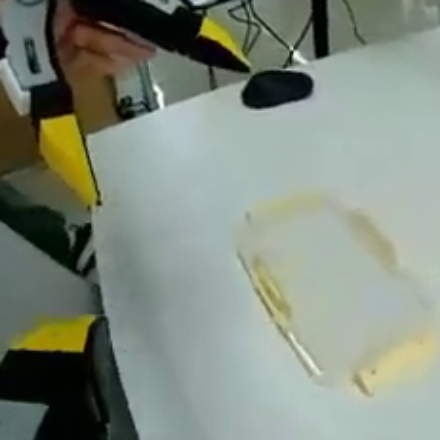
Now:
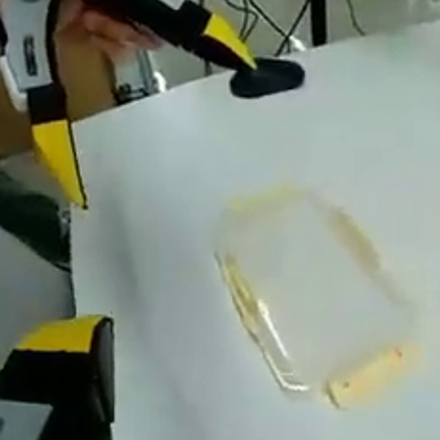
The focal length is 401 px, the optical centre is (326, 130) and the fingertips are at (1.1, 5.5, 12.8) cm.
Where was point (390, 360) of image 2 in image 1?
[413, 348]
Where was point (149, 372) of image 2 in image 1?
[178, 367]
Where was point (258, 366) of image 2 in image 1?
[288, 358]
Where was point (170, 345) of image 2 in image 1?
[199, 341]
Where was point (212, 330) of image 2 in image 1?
[240, 326]
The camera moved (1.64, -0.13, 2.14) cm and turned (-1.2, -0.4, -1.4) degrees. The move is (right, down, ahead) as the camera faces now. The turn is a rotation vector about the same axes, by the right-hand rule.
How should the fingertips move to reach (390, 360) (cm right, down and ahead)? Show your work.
Same point in image 1: (413, 348)
Lens distortion: significant, but it mostly cancels in the depth
Corrected for the turn = (413, 348) rotated by (1.2, 0.4, 1.4) degrees = (410, 340)
Disparity in x = 410 - 390 = 20 px
Pixels from centre = 410 - 326 = 84 px
Depth = (focal length * move right - pixels from centre * move ahead) / disparity = (401 * 1.64 - 84 * 2.14) / 20 = (657.64 - 179.76) / 20 = 477.88 / 20 = 23.9 cm
Right of the camera: about 4.4 cm
Down from the camera: about 15.7 cm
From the fingertips = (right, down, depth) - fingertips = (4.4, 15.7, 23.9) - (1.1, 5.5, 12.8) = (3.3, 10.2, 11.1) cm
Between the fingers? no
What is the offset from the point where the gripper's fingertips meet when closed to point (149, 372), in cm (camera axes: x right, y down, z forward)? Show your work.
Same point in image 1: (178, 367)
Lens distortion: too large to triangulate
Estimated depth: about 22.4 cm
Right of the camera: about -12.4 cm
Down from the camera: about 16.9 cm
From the fingertips = (right, down, depth) - fingertips = (-12.4, 16.9, 22.4) - (1.1, 5.5, 12.8) = (-13.5, 11.4, 9.6) cm
Between the fingers? no
